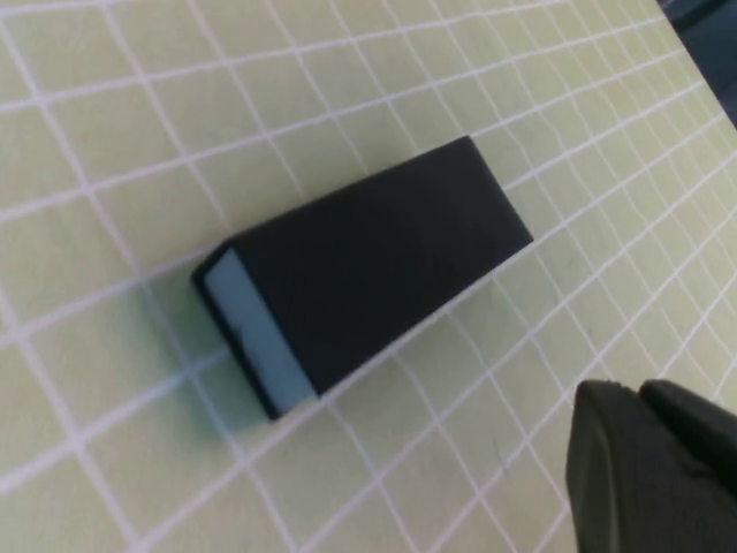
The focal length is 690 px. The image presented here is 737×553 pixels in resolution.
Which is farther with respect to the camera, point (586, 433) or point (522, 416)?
point (522, 416)

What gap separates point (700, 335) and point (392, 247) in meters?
0.30

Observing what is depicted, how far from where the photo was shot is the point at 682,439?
0.09 m

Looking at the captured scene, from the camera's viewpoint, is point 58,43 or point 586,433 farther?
point 58,43

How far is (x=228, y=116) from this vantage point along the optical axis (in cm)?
32.4

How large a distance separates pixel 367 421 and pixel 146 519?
4.00 inches

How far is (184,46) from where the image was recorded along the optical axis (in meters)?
0.33

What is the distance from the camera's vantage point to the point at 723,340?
1.670ft

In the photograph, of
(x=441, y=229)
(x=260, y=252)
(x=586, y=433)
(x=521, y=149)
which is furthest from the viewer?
(x=521, y=149)

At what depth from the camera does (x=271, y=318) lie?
0.821ft

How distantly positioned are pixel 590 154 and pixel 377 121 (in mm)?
196

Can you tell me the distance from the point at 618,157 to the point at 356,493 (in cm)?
36.0

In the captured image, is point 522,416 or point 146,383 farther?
point 522,416

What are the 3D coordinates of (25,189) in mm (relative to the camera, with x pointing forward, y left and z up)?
(259, 125, 35)

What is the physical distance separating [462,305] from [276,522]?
162mm

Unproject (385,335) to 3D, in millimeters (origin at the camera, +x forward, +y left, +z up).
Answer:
(274, -8, -20)

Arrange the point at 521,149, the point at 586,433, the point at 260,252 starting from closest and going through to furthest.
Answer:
the point at 586,433 < the point at 260,252 < the point at 521,149

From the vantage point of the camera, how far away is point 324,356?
0.25 m

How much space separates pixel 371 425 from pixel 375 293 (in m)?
0.06

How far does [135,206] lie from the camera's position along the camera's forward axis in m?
0.28

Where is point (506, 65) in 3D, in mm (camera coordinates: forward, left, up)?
(485, -98, 153)

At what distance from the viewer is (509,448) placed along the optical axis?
0.35 meters

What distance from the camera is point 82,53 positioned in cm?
29.5
